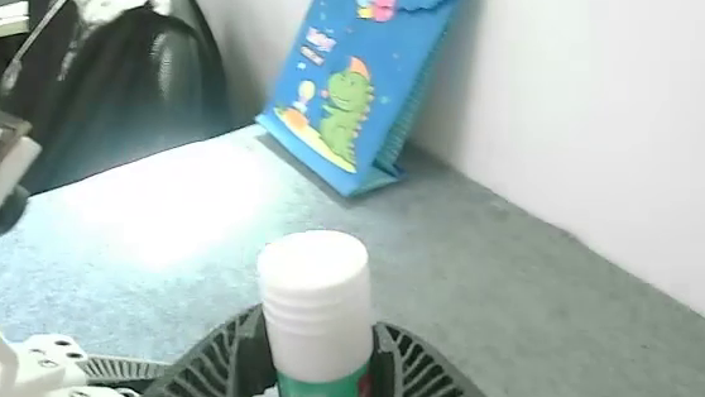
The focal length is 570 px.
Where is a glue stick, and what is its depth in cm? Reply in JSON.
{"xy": [313, 272], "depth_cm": 10.9}
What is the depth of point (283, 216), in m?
0.57
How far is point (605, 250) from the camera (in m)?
0.54
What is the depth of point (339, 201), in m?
0.60
